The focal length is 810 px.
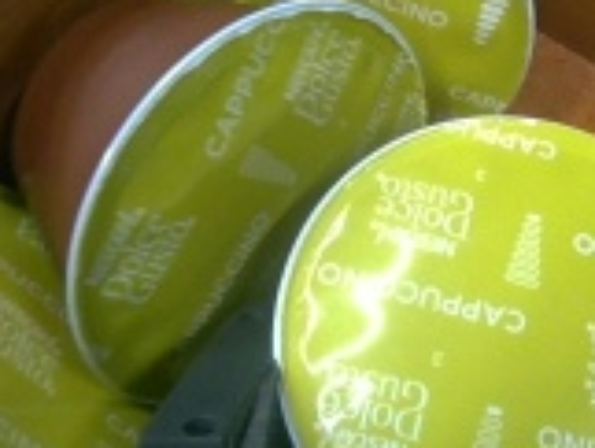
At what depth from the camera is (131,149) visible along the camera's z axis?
8.5 cm

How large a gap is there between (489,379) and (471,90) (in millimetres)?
54

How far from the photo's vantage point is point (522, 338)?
0.231 ft

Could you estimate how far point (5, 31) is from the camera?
0.334 ft

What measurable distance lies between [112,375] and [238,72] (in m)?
0.04

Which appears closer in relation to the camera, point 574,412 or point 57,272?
point 574,412

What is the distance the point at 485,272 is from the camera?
72 millimetres

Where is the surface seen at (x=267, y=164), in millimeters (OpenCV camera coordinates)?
(-3, -7, 95)

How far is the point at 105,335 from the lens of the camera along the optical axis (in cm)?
9.1

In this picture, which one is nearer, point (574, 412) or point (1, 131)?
point (574, 412)

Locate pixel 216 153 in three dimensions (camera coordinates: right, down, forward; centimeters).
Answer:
(-0.8, -0.7, 9.0)

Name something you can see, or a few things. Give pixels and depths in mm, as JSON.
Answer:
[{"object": "coffee capsule", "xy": [519, 357], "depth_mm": 70}]

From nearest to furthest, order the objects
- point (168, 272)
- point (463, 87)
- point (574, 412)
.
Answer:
point (574, 412), point (168, 272), point (463, 87)

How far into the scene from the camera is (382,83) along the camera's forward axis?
0.337ft

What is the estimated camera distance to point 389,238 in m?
0.07

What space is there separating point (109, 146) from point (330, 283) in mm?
27

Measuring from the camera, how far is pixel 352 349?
0.239 ft
